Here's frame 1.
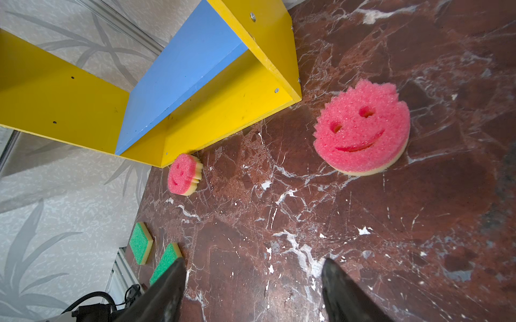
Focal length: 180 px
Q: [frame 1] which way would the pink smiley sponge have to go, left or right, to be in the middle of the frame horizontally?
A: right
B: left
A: B
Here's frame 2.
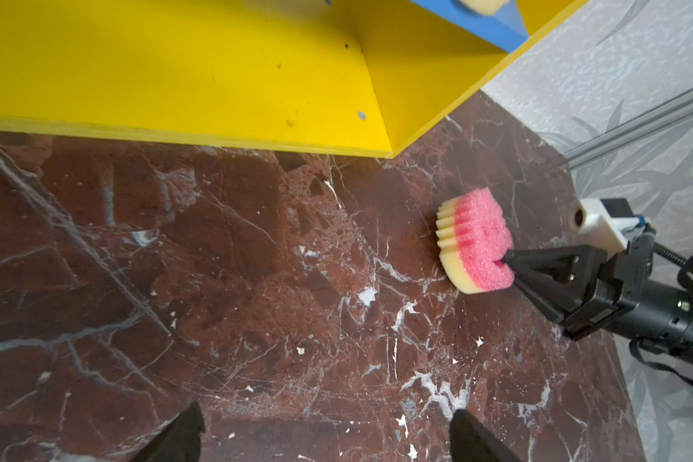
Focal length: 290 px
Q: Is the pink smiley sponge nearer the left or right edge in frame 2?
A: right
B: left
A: A
